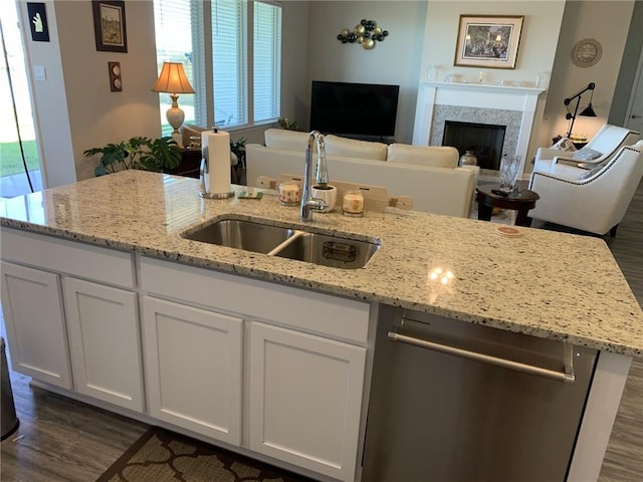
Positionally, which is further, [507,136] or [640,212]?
[507,136]

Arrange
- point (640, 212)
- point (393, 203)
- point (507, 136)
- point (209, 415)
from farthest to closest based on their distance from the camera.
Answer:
point (507, 136) → point (640, 212) → point (393, 203) → point (209, 415)

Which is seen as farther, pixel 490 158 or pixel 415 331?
pixel 490 158

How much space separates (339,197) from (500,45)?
576 centimetres

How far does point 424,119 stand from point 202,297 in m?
6.42

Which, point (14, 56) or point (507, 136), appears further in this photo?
point (507, 136)

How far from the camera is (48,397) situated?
7.23 ft

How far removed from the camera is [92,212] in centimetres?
194

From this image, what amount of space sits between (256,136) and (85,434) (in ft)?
18.4

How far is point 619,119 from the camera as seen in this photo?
7.89 meters

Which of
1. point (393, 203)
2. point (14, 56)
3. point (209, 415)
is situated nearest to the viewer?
point (209, 415)

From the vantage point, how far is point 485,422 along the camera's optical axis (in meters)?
1.43

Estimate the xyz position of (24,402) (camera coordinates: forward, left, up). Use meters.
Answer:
(2.17, 1.34, -0.73)

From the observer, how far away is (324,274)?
1.46 meters

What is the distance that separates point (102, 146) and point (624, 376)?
161 inches

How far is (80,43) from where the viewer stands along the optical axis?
372 cm

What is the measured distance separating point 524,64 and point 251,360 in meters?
6.57

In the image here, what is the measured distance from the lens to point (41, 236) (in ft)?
5.98

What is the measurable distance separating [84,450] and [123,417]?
207 mm

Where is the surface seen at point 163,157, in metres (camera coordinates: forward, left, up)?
(3.94, 1.30, 0.69)

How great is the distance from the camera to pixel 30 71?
3729 mm

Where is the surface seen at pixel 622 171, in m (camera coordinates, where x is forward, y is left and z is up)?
(4.21, -2.64, 0.61)

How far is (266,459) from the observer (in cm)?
183
